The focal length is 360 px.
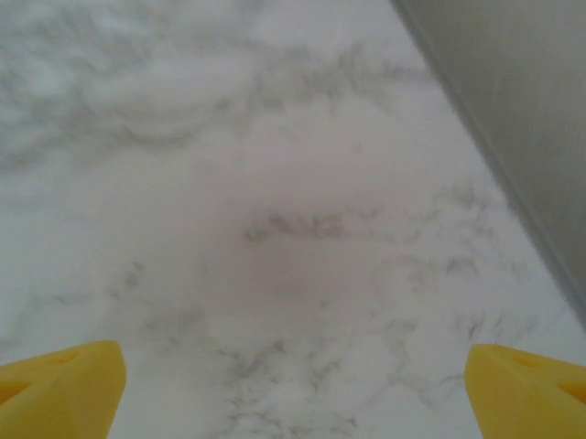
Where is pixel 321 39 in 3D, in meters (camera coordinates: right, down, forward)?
(0.025, -0.160, 0.315)

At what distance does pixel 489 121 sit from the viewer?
13.80 inches

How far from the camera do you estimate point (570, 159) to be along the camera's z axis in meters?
0.293

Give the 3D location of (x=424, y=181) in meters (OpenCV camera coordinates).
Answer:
(0.098, -0.031, 0.270)

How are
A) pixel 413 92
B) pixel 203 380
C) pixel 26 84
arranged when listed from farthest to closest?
pixel 413 92 → pixel 26 84 → pixel 203 380

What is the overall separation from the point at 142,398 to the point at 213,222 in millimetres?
103

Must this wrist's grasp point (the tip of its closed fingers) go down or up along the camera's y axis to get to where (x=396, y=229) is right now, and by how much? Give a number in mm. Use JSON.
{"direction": "up", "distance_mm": 31}

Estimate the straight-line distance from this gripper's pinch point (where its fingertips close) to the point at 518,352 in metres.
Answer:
0.053

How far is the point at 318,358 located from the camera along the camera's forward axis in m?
0.204

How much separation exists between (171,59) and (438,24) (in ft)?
0.948

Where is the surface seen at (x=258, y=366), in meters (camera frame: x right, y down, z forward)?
(-0.019, 0.079, 0.197)

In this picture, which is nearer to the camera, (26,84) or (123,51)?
(26,84)

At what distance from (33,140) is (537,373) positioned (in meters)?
0.279

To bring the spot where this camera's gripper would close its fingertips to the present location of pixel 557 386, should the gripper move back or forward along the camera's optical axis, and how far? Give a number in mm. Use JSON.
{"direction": "back", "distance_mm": 26}

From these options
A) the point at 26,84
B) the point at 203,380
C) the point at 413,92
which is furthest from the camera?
the point at 413,92

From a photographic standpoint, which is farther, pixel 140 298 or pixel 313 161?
pixel 313 161

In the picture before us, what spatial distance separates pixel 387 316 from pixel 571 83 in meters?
0.241

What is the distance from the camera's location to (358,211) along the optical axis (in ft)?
0.816

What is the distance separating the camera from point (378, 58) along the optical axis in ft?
1.043

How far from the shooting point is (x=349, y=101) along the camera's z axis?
0.953 ft

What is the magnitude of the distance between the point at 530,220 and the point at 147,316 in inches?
11.12

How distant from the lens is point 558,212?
30.6 cm

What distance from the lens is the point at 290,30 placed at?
313 mm

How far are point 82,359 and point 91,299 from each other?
0.441ft

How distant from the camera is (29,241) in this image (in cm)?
20.3

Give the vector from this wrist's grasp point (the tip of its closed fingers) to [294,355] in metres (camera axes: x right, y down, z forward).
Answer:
(0.000, 0.039, 0.109)

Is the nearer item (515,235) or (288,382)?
(288,382)
